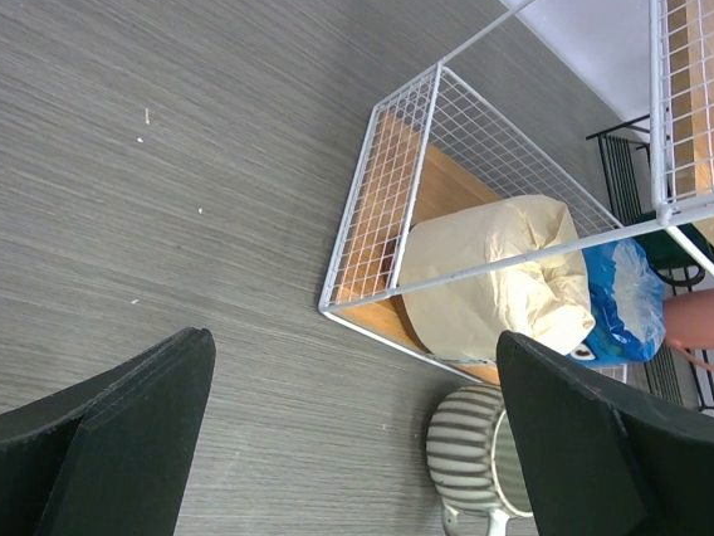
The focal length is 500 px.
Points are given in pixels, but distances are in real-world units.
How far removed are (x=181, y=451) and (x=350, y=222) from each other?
0.291 m

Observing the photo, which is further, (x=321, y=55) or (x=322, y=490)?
(x=321, y=55)

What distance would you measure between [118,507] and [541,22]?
75.1 cm

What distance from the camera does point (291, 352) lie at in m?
0.344

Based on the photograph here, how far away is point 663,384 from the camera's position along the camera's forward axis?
2.215ft

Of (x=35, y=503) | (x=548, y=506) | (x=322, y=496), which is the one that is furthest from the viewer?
(x=322, y=496)

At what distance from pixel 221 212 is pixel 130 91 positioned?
93mm

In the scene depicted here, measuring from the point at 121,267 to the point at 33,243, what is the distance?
0.148 ft

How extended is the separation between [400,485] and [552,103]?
1.685 ft

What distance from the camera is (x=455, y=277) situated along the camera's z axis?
0.265 m

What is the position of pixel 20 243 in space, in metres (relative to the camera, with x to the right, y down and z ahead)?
(-0.178, -0.013, 0.262)

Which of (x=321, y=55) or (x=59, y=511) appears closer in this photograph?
(x=59, y=511)

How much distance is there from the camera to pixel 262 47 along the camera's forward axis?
38.1cm

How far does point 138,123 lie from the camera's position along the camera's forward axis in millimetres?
312

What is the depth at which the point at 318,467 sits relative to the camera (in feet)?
1.113

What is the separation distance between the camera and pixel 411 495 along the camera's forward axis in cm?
38.2

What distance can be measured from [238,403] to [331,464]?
0.084 m

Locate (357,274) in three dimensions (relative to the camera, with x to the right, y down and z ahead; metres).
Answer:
(0.001, 0.005, 0.381)

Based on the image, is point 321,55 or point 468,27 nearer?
point 321,55

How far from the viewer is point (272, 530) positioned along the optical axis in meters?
0.312

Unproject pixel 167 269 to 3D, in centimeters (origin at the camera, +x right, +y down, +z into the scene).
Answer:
(-11.6, 0.1, 30.5)

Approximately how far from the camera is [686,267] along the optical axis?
0.647 m

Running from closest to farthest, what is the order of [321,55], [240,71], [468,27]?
1. [240,71]
2. [321,55]
3. [468,27]
